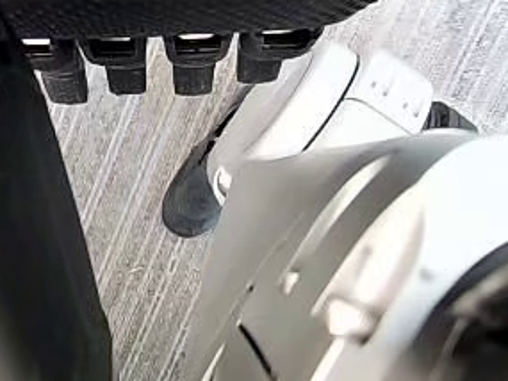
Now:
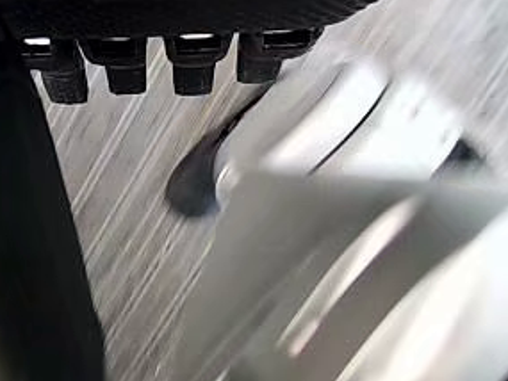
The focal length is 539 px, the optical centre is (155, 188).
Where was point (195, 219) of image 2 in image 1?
[193, 238]
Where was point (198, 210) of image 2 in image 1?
[194, 230]
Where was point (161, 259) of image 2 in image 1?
[167, 279]
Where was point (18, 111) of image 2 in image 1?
on the gripper
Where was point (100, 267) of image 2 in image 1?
[110, 297]
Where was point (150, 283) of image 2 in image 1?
[160, 306]
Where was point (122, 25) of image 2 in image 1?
on the gripper
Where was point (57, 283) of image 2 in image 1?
on the gripper
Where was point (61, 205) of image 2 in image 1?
on the gripper
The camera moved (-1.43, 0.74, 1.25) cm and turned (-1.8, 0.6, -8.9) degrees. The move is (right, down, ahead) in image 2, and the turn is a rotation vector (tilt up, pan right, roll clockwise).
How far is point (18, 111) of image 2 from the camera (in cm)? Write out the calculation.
Match in image 1: it moves with the camera, so can't triangulate
Depth by eye ≈ 6.2 cm
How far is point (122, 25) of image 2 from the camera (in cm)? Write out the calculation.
Match in image 1: it moves with the camera, so can't triangulate
Depth by eye ≈ 7.7 cm
